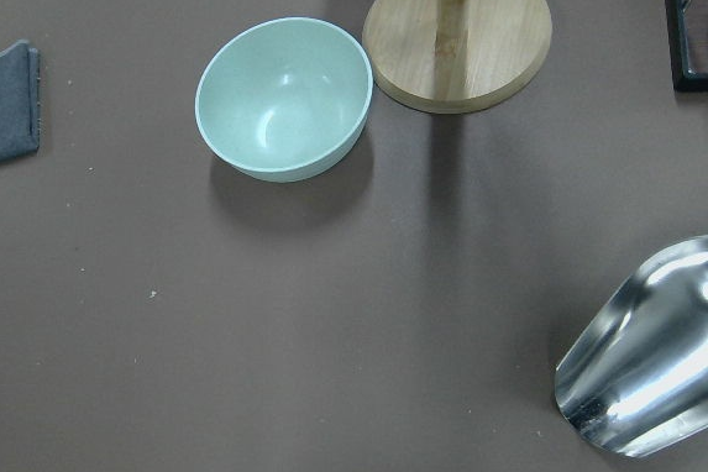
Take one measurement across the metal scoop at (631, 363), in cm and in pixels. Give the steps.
True span: about 10.8 cm
Opposite edges: (631, 274), (631, 456)
Span in the image = 456 - 274 = 182 px
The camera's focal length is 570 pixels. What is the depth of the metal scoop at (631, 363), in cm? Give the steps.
Depth = focal length * true span / span in the image = 570 * 10.8 / 182 = 33.8 cm
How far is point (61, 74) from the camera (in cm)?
54.6
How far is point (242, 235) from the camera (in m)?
0.451
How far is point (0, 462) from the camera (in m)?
0.430
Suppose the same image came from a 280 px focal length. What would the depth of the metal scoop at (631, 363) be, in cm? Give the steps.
Depth = focal length * true span / span in the image = 280 * 10.8 / 182 = 16.6 cm
